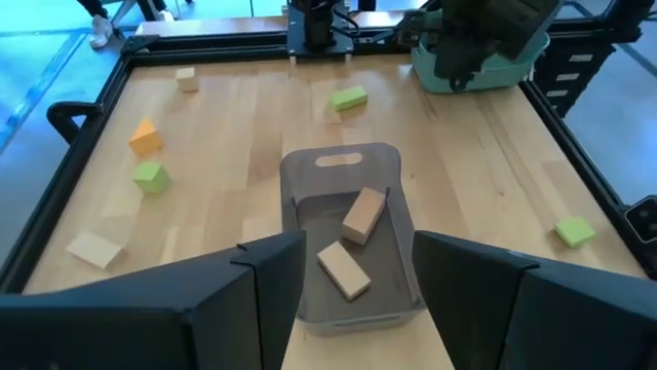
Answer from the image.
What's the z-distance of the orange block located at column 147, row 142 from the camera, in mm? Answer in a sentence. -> The camera sees the orange block located at column 147, row 142 at a depth of 501 millimeters.
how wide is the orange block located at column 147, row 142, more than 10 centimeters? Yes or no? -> no
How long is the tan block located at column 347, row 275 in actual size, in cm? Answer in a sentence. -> The estimate for the length of the tan block located at column 347, row 275 is 6.3 centimeters.
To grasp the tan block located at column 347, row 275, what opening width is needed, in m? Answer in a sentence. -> The span of the tan block located at column 347, row 275 from edge to edge is 0.033 meters.
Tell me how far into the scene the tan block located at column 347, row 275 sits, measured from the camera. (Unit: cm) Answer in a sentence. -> In camera coordinates, the tan block located at column 347, row 275 has a depth of 36.3 centimeters.
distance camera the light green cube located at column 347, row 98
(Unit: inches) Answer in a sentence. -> The z-distance from the camera to the light green cube located at column 347, row 98 is 22.0 inches.
